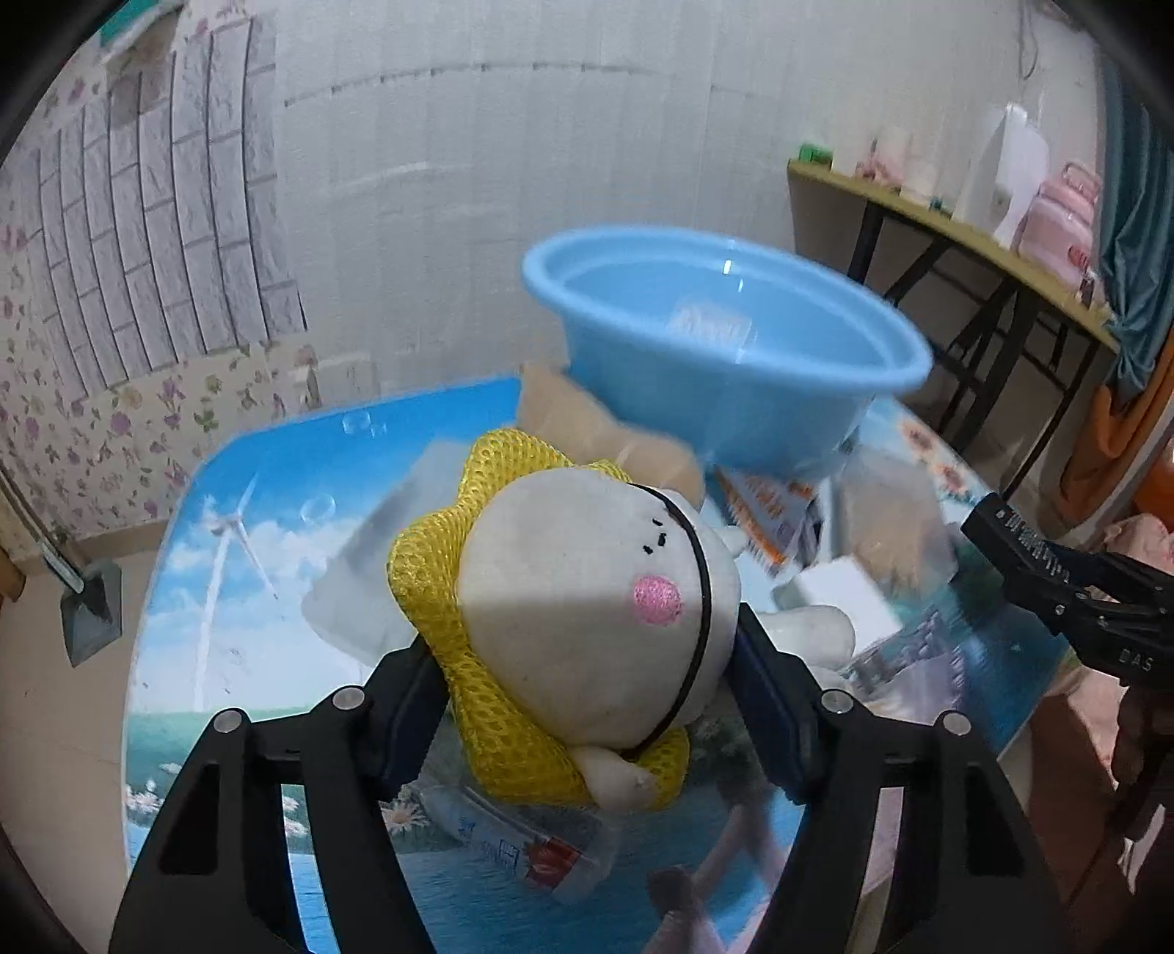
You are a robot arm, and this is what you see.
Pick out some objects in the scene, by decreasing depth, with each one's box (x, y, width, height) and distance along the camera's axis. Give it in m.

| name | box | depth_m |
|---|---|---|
| small green box | [799, 143, 34, 26] | 0.580 |
| clear plastic package | [835, 446, 122, 155] | 0.207 |
| white box | [773, 556, 129, 99] | 0.165 |
| clear plastic package | [841, 609, 124, 115] | 0.153 |
| blue plastic basin | [522, 227, 410, 251] | 0.153 |
| clear plastic package | [413, 714, 207, 189] | 0.086 |

